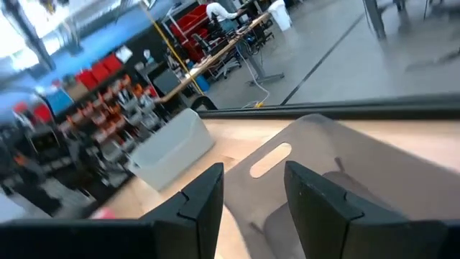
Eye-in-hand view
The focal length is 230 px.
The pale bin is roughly 18.4 cm across.
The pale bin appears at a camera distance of 50.9 cm.
